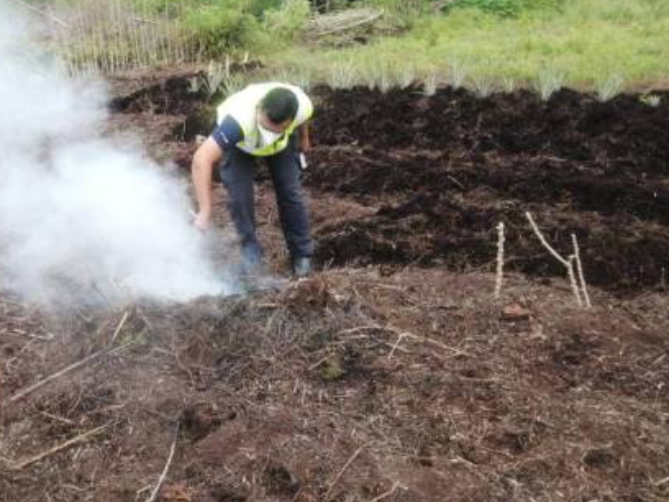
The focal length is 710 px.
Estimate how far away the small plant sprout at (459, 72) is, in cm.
896.5
